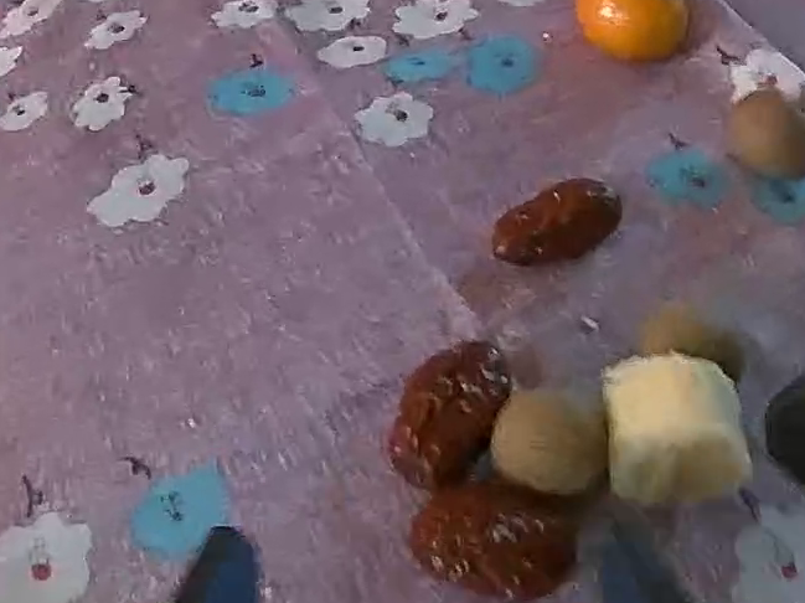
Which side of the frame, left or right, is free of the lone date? Left.
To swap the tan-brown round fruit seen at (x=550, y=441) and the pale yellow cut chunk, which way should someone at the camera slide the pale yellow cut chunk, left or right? Left.
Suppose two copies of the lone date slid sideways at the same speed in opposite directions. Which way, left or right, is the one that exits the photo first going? Right.
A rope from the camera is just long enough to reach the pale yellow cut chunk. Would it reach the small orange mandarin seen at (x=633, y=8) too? No.
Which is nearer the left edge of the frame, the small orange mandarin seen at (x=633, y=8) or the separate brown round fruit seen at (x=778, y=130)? The small orange mandarin.
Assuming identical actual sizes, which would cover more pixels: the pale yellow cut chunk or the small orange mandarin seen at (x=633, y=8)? The pale yellow cut chunk.
